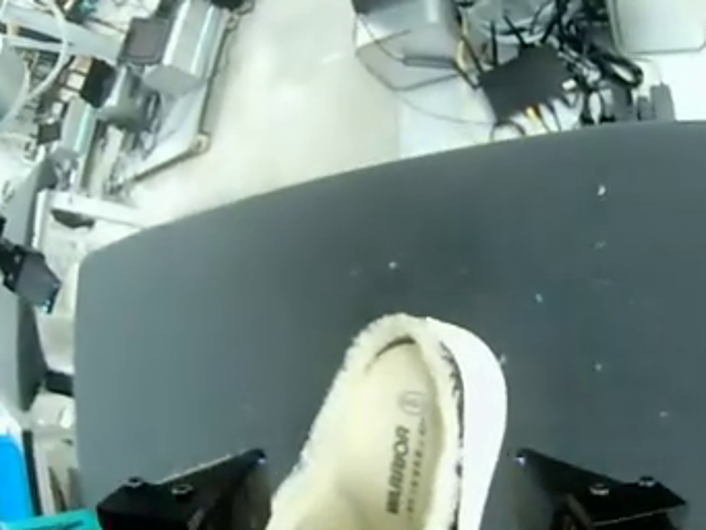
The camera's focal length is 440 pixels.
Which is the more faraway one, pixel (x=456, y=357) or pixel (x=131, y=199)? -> Looks like pixel (x=131, y=199).
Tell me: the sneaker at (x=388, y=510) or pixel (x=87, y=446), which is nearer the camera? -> The sneaker at (x=388, y=510), it seems.
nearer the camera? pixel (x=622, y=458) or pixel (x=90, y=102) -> Pixel (x=622, y=458).
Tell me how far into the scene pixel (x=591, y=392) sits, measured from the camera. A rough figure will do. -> 180 mm from the camera.
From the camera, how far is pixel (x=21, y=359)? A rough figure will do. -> Looks like 913 mm.
